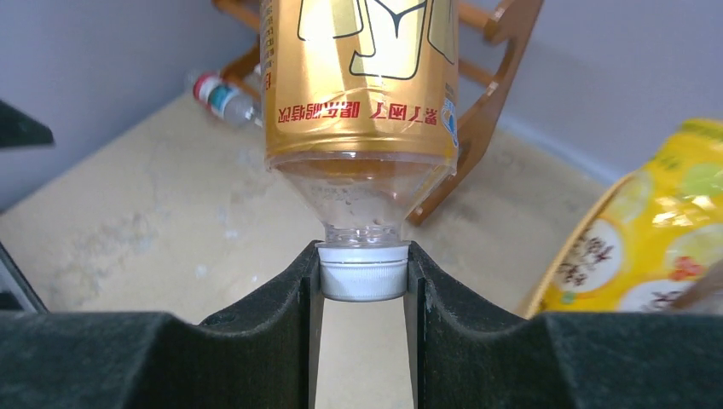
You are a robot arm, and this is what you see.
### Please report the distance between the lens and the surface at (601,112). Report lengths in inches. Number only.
21.4

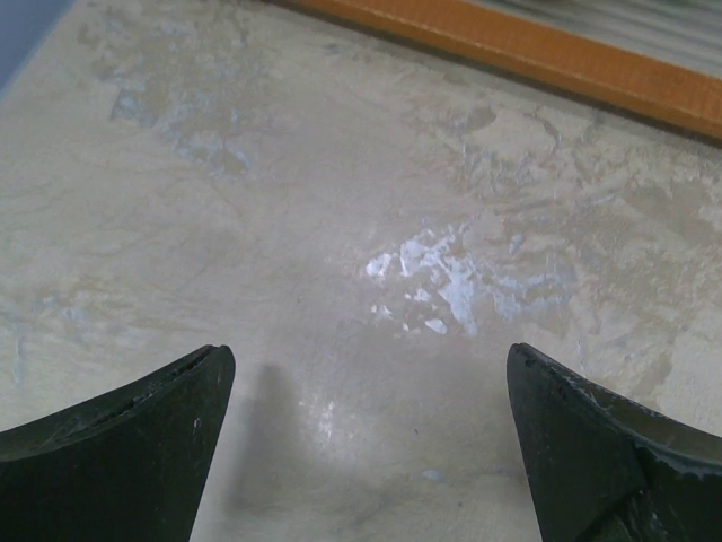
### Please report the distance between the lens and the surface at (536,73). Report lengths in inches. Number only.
7.6

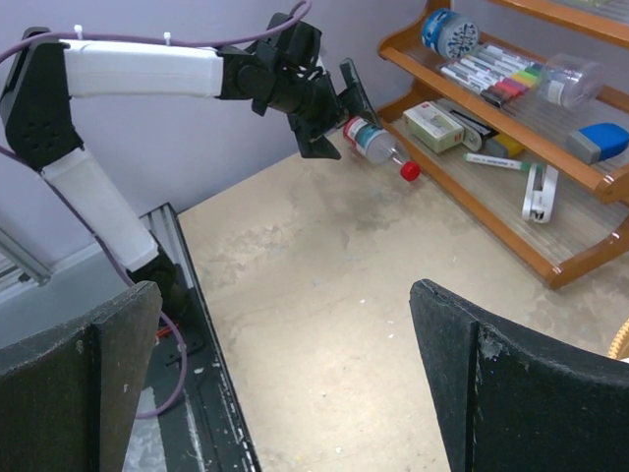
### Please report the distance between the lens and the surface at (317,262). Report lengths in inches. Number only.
28.1

